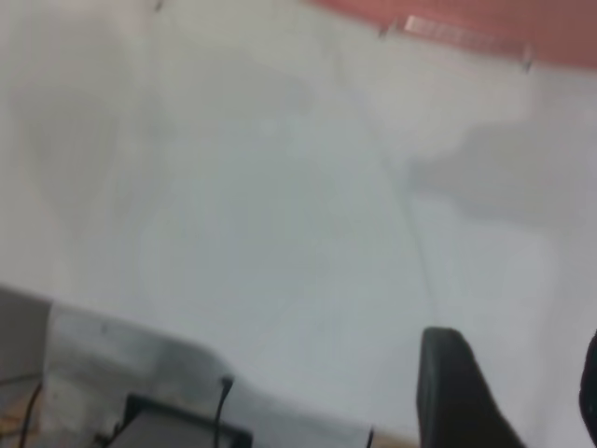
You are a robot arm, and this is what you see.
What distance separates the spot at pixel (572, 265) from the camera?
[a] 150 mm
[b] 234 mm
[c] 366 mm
c
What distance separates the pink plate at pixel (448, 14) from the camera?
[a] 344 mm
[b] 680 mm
a
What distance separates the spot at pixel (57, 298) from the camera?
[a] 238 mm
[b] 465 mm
b
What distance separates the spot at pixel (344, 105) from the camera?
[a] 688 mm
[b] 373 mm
b
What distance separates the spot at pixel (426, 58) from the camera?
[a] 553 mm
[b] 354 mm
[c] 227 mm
b
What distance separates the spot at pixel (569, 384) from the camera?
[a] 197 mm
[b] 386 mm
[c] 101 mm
b
